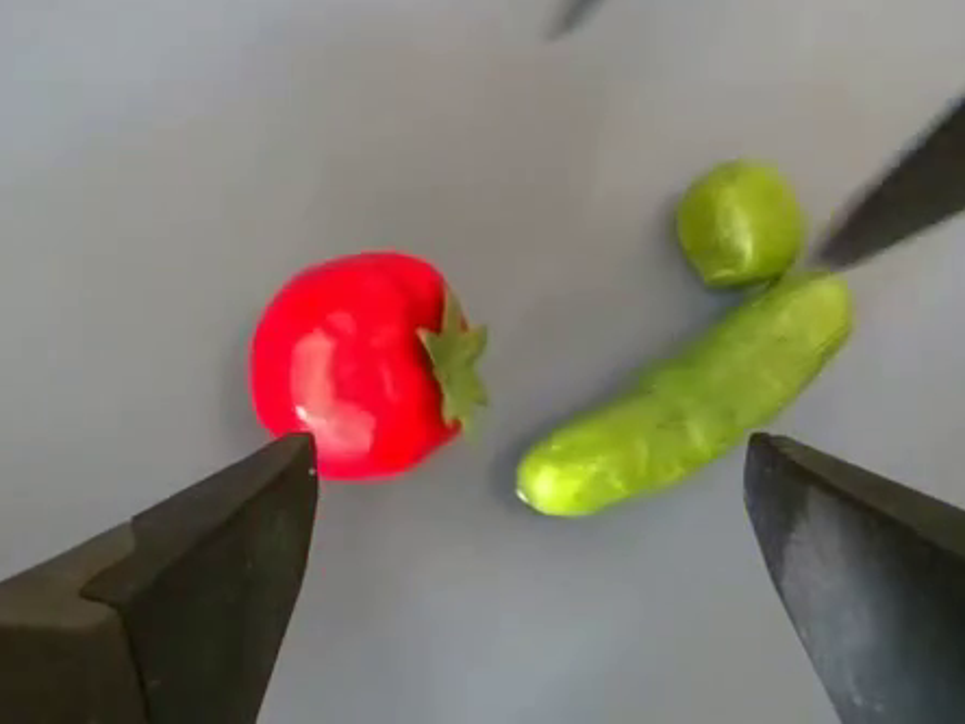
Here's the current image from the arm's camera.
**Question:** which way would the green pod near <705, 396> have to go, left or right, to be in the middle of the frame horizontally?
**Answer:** left

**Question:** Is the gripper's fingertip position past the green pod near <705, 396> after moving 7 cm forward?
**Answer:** no

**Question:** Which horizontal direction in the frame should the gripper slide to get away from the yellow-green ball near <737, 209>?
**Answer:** left

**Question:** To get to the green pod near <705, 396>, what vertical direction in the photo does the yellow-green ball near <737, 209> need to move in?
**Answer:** down

